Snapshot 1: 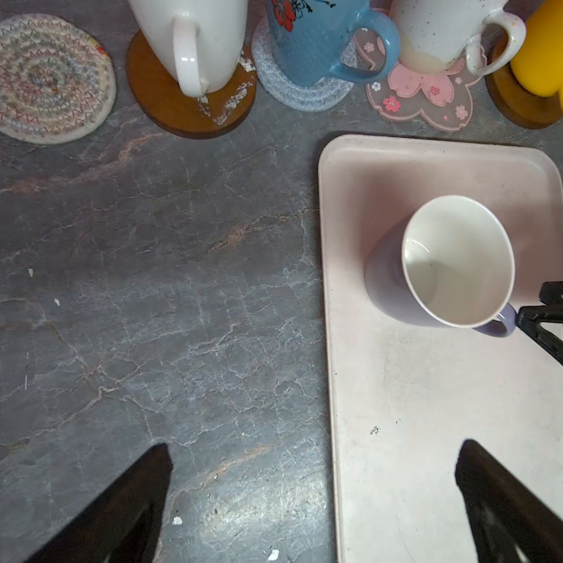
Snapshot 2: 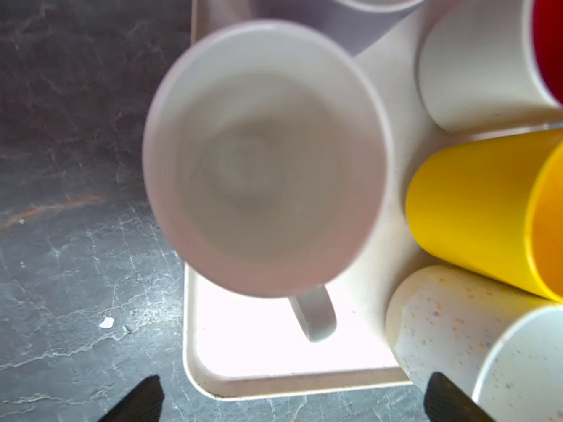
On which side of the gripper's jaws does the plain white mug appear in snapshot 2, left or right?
Right.
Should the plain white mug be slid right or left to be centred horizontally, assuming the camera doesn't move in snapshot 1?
Right.
